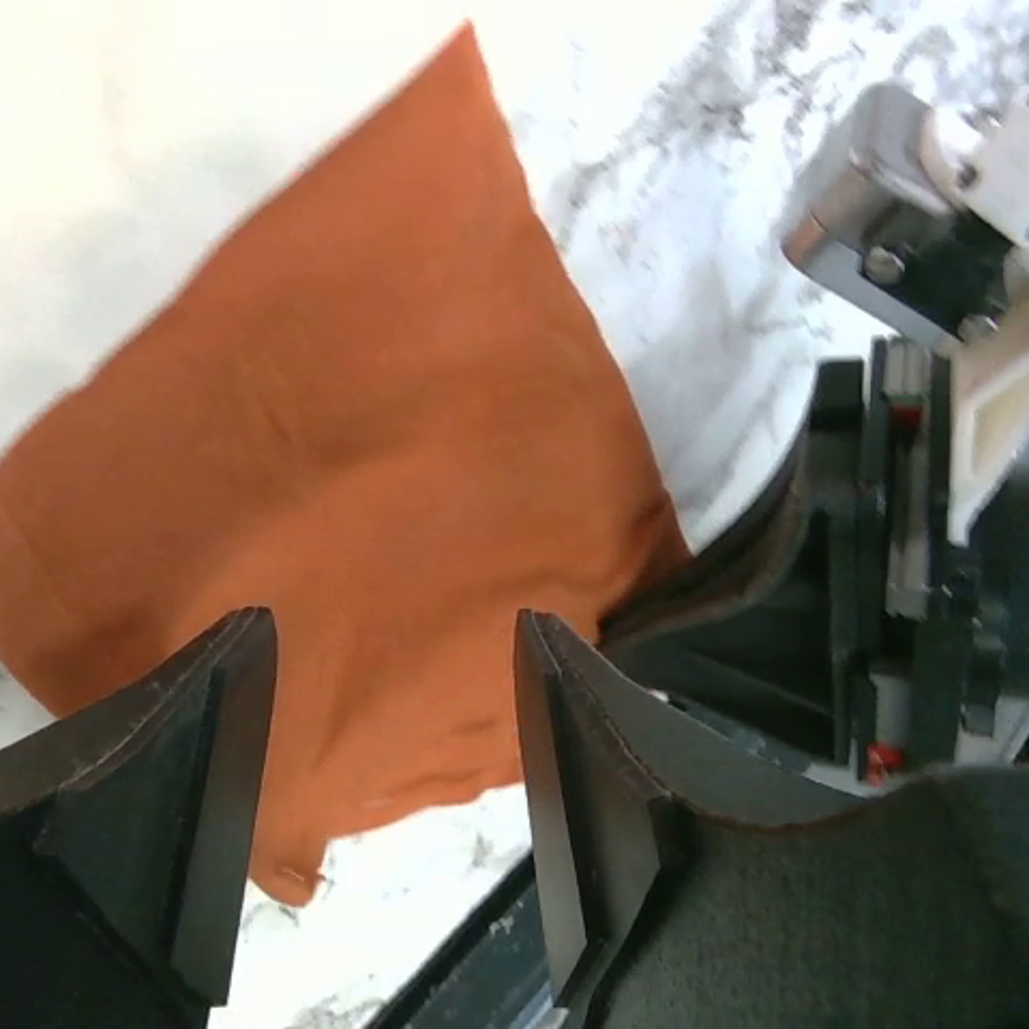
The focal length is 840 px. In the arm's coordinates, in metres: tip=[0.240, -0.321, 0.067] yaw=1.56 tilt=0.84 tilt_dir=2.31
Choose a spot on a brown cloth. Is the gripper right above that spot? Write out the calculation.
Brown cloth: pixel (374, 434)
Where the gripper would land: (256, 551)
Offset right in the image ≈ 0.031 m
Offset up in the image ≈ 0.022 m
Image right, in the arm's axes = (cos(yaw), sin(yaw)) = (cos(1.56), sin(1.56)) = (0.011, 1.000)
Image up, in the arm's axes = (-sin(yaw), cos(yaw)) = (-1.000, 0.011)
Move = offset right × image right + offset up × image up = 0.031 × (0.011, 1.000) + 0.022 × (-1.000, 0.011) = (-0.022, 0.031) m
Target = tip + move = (0.240, -0.321) + (-0.022, 0.031) = (0.218, -0.290) m
Length of the move = √((-0.022)² + 0.031²) = 0.038 m
Lined up (within 0.02 m)? 0.038 ≥ 0.02, so no
